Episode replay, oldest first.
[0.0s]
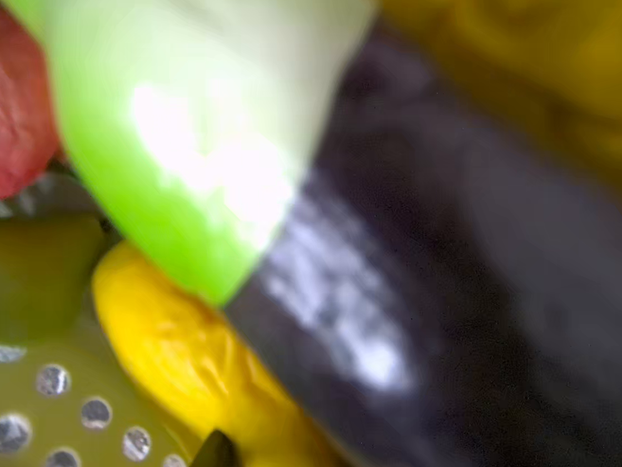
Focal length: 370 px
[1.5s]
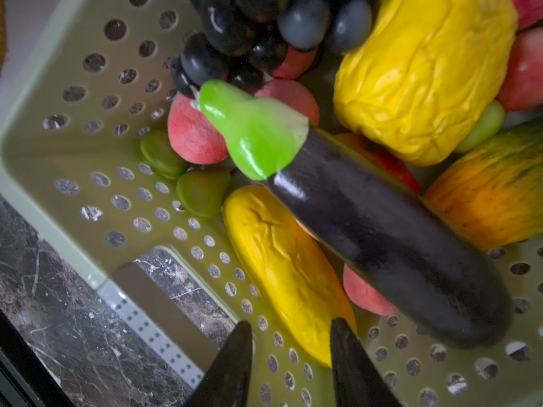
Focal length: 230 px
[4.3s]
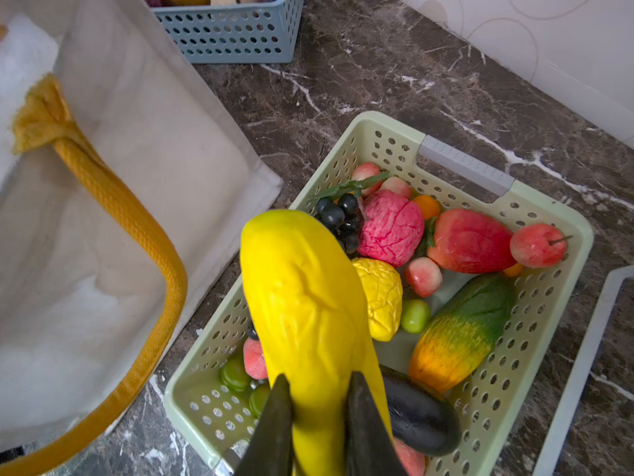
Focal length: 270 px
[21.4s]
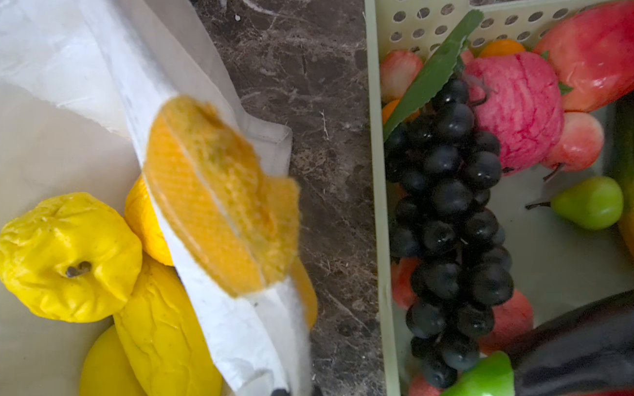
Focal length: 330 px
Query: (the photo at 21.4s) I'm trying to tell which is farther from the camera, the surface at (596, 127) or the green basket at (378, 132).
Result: the surface at (596, 127)
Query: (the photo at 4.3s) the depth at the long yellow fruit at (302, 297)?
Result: about 81mm
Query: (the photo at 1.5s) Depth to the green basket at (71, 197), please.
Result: about 117mm
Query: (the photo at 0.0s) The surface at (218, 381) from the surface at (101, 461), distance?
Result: about 70mm
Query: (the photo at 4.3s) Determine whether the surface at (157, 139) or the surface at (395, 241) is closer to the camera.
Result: the surface at (157, 139)
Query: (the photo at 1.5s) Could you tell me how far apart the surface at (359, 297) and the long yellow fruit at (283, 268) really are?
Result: about 47mm
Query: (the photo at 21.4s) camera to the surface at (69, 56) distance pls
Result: about 138mm
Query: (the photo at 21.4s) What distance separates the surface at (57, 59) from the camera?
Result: about 139mm
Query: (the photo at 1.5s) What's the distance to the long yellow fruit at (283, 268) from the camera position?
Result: about 129mm
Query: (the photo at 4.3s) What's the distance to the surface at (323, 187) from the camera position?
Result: about 253mm
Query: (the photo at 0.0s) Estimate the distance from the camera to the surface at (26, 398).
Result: about 110mm
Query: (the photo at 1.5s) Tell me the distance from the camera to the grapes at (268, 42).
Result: about 89mm
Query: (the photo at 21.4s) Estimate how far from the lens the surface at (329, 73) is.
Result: about 281mm
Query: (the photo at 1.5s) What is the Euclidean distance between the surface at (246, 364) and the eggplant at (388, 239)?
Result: about 70mm
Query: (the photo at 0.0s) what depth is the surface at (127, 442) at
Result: about 122mm
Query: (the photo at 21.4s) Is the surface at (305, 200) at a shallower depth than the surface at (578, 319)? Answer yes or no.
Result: no
